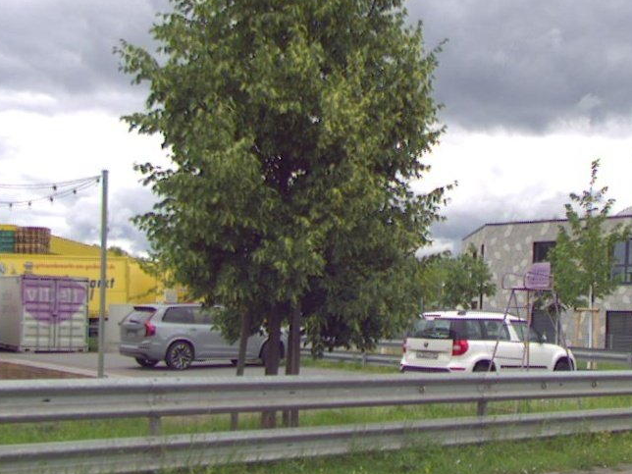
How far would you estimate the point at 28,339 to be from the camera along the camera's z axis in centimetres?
3362

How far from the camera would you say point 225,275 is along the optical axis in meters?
9.34

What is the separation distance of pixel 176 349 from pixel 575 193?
1086 cm

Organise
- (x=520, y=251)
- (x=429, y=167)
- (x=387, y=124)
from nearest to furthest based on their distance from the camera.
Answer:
(x=387, y=124)
(x=429, y=167)
(x=520, y=251)

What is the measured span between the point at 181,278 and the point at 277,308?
48.7 inches

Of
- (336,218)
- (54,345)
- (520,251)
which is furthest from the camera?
(520,251)

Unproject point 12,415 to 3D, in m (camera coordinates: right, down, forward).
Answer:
(-2.17, 1.23, 6.89)

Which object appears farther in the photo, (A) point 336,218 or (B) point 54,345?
(B) point 54,345

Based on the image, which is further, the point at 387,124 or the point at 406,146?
the point at 406,146

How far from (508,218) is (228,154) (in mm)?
52308

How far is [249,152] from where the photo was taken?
10048mm

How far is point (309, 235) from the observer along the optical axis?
909 cm

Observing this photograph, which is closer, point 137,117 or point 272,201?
point 272,201

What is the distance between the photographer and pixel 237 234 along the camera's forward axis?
30.9 feet

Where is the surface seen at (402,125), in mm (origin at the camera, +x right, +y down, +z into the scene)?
(876, -1083, 10010)

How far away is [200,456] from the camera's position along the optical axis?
25.9 feet

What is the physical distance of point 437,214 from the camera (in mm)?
11129

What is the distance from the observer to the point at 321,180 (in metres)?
9.57

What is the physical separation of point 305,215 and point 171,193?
53.8 inches

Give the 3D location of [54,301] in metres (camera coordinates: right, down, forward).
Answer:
(-9.18, 2.19, 34.18)

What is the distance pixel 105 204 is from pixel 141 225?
111 inches

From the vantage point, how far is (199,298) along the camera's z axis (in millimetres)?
9546

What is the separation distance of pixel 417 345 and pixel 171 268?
9.75 m
